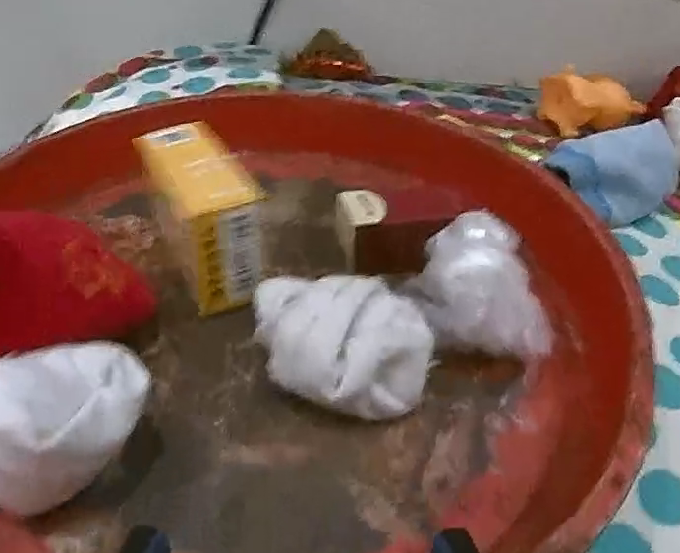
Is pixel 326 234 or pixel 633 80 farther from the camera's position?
pixel 633 80

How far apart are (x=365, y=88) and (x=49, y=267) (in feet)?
1.083

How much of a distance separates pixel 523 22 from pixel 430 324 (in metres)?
0.351

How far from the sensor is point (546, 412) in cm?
21.3

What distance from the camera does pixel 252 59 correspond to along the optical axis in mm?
452

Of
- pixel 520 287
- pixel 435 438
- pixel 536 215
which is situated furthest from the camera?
pixel 536 215

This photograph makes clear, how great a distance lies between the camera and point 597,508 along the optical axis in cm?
14.0

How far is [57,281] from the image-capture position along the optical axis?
0.638ft

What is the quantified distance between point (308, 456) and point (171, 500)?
1.88 inches

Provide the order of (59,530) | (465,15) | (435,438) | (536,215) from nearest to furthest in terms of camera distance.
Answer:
(59,530) < (435,438) < (536,215) < (465,15)

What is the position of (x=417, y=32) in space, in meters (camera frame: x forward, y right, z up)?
(0.475, 0.066, 0.205)

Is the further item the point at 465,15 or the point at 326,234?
the point at 465,15

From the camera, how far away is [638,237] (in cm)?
31.8

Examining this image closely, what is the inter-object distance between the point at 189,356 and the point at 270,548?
90 millimetres

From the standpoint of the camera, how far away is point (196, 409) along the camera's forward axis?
208 mm

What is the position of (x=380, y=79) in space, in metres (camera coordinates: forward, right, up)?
(0.483, 0.035, 0.165)

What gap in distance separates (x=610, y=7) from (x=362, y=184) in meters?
0.295

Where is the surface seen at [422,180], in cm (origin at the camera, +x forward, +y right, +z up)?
(34.2, 4.7, 5.6)

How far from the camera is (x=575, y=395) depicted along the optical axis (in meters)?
0.219

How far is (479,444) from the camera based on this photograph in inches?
7.89

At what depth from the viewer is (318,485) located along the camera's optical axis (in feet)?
0.608

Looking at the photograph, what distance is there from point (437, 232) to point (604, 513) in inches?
5.97

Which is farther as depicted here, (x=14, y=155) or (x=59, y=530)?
(x=14, y=155)
